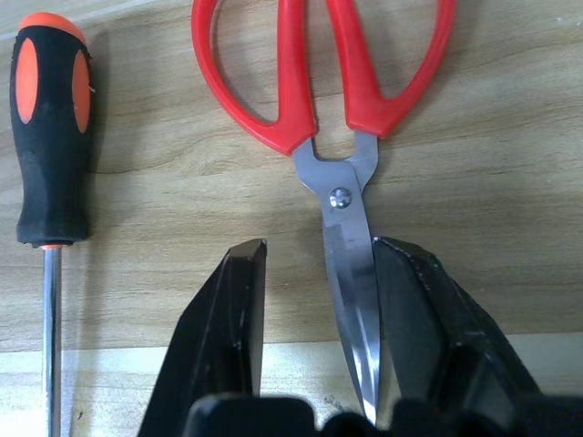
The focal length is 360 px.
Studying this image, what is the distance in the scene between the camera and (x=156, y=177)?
0.449 ft

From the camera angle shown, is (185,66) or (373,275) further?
(185,66)

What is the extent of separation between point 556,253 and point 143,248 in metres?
0.134

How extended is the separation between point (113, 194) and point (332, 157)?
3.41 inches

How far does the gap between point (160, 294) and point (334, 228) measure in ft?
0.218

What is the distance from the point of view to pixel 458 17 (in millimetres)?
120

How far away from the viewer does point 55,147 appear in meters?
0.128

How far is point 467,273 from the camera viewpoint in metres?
0.106

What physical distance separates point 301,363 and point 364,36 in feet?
0.371

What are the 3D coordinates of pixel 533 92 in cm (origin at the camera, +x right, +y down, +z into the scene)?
(7.5, -4.0, 11.0)

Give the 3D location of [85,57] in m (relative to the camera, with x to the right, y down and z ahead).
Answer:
(-0.080, -0.063, 0.139)

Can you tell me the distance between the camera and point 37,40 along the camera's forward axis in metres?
0.129

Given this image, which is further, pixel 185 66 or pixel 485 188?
pixel 185 66

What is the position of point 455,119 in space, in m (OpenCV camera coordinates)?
(0.052, -0.032, 0.113)

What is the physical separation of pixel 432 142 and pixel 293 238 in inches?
2.12

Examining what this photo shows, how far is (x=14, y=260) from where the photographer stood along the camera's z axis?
0.148 m

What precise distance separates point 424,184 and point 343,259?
0.034 metres

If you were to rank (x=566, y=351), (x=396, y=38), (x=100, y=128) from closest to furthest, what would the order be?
1. (x=566, y=351)
2. (x=396, y=38)
3. (x=100, y=128)

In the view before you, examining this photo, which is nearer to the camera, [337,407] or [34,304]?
[337,407]

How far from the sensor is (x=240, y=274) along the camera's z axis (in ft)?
0.277

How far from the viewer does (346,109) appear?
0.120 m

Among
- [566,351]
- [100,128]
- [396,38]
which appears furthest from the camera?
[100,128]

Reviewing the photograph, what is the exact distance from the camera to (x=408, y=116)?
0.117 meters
